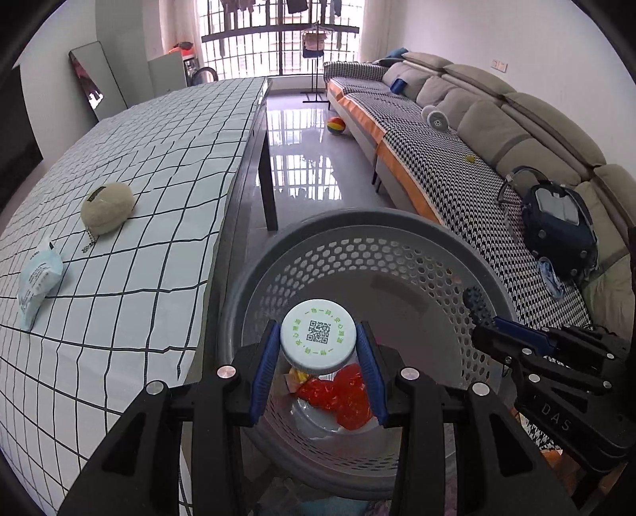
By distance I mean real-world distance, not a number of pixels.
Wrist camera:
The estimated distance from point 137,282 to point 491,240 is 79.7 centimetres.
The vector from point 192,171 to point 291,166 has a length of 149.4 centimetres.
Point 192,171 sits 24.7 centimetres from the camera.
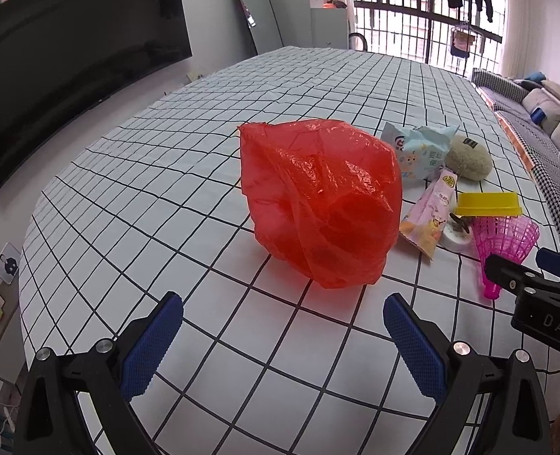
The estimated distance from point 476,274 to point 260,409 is 19.8 centimetres.
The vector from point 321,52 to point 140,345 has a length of 103.5 centimetres.
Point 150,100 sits 124.6 centimetres from the camera.
